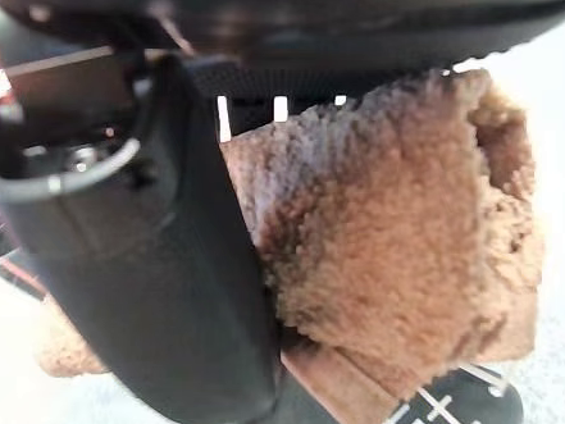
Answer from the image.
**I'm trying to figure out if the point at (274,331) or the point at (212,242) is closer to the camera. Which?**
The point at (212,242) sits closer.

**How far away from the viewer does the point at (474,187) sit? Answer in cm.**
It's roughly 6.3 centimetres from the lens.

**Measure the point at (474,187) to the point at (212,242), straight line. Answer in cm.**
It comes to 4.3 centimetres.

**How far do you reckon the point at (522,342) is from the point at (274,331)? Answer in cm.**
Close to 4.6 centimetres.

